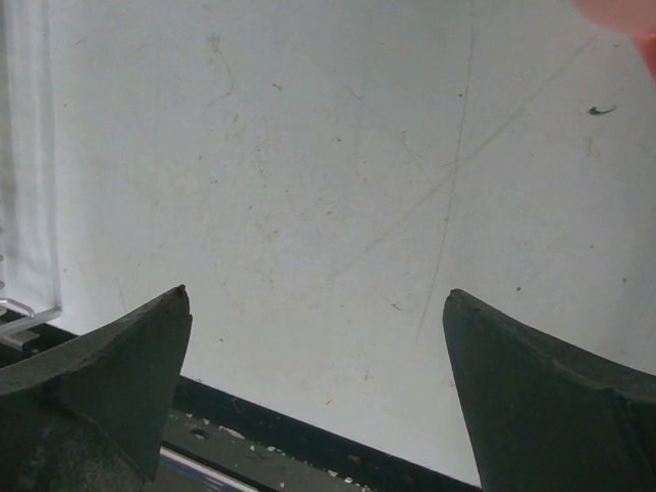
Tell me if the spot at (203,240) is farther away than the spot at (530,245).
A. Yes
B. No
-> A.
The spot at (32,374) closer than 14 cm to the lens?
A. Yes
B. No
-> A.
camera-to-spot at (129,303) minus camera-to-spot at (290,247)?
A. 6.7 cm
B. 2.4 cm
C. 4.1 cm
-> A.
